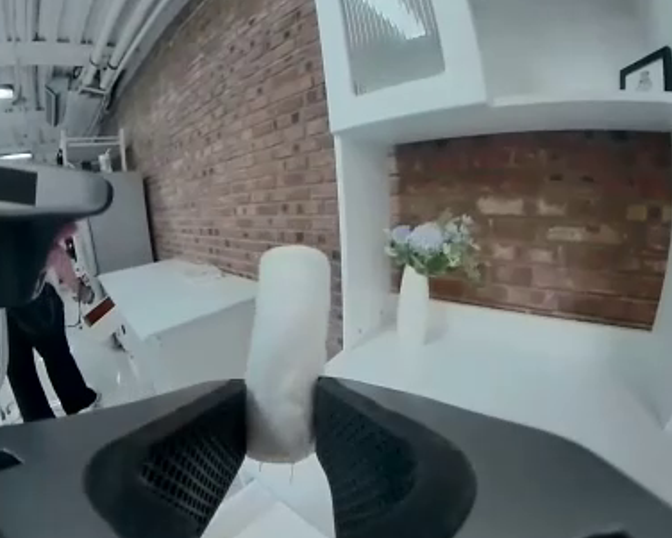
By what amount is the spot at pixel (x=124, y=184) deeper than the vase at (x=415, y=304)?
1.028m
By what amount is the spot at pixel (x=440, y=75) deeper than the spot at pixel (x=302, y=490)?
0.054m
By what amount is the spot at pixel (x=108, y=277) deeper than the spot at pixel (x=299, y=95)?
0.455m
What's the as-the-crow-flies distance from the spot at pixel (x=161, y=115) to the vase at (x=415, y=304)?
2.092m
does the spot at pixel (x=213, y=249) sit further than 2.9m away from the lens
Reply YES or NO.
NO
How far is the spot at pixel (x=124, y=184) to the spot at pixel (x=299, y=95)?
1.741m
